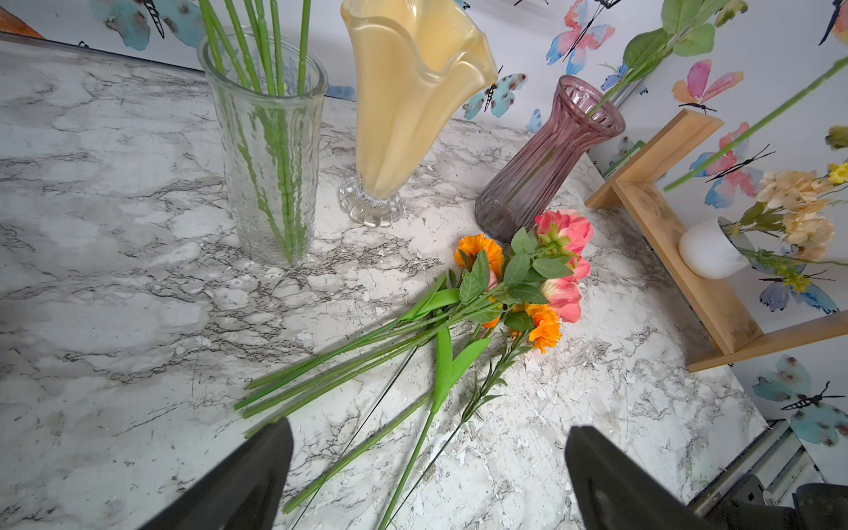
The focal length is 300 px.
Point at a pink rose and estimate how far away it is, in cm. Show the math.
Position in the image: (563, 227)
Edge pixels: (535, 220), (592, 236)
Apparent span = sqrt((592 - 535)**2 + (236 - 220)**2) = 59 px
Real span ~ 8.3 cm
Depth = focal length * real span / apparent span = 300 * 8.3 / 59 = 42.2 cm
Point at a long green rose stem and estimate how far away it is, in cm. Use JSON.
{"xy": [731, 146], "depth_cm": 60.0}
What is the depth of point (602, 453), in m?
0.08
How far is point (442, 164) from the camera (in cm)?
55.5
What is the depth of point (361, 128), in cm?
30.9
